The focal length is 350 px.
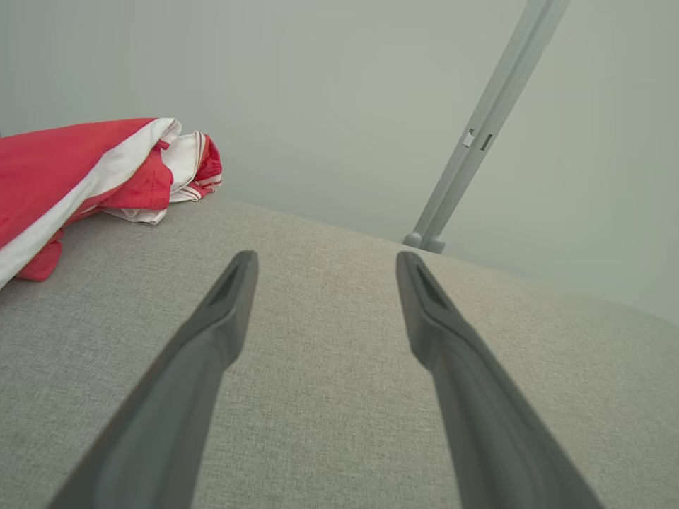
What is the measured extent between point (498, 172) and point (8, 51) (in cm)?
95.2

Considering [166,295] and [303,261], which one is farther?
[303,261]

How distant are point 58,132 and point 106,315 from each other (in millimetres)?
166

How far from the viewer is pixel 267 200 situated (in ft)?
2.405

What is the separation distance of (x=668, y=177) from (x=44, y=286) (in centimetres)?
106.2

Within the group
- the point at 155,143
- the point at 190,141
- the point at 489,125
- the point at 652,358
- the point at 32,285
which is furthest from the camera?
the point at 489,125

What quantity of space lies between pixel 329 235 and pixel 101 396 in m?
0.292

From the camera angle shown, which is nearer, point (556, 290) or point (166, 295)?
point (166, 295)

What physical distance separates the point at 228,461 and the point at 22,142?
28.4 centimetres

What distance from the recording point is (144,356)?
0.753 feet

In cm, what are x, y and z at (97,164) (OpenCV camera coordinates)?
(-20.9, -7.8, 27.9)

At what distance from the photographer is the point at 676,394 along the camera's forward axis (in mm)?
417

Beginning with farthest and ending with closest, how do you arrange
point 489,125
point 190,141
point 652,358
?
point 489,125 → point 652,358 → point 190,141

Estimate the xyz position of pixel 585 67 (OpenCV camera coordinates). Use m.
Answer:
(0.436, -0.333, 0.616)

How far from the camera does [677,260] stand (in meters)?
0.871

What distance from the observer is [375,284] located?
0.375m

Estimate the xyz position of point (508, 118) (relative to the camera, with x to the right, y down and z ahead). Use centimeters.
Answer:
(31.8, -25.8, 66.4)

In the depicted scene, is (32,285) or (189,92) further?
(189,92)

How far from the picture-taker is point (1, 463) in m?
0.162

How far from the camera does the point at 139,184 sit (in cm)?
32.1

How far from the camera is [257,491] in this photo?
194mm

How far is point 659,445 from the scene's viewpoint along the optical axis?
334mm

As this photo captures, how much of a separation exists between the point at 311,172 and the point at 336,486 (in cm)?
58.4
